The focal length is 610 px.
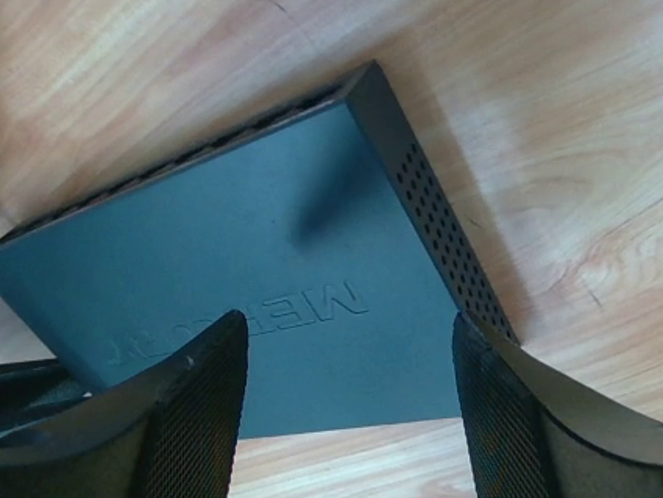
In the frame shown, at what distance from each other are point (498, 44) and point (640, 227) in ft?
0.19

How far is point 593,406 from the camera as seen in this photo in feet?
0.28

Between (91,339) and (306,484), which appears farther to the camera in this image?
(306,484)

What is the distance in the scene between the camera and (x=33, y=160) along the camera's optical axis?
0.21 meters

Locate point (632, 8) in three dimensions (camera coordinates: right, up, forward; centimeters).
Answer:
(6.3, 5.0, 12.2)

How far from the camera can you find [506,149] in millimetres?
149

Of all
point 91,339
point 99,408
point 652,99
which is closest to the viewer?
point 99,408

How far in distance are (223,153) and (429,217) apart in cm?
5.3

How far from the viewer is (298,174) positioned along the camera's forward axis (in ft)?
0.47

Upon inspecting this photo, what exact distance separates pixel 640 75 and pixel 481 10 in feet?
0.12

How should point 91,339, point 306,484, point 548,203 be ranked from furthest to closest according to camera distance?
1. point 306,484
2. point 91,339
3. point 548,203

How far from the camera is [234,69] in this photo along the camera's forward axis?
0.16 meters

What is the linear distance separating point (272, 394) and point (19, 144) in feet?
0.39

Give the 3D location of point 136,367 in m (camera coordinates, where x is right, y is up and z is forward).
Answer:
(-0.067, -0.041, 0.213)

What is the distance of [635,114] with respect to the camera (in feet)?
0.44

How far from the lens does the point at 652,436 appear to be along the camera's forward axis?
0.238 feet

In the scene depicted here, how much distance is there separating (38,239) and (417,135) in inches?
4.81

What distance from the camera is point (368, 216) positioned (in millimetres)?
144

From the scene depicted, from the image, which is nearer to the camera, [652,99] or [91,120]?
[652,99]

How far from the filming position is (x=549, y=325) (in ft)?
0.58

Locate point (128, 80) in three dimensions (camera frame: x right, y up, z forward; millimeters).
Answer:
(-58, 48, 175)

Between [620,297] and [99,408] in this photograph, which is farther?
[620,297]

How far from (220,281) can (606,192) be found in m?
0.11
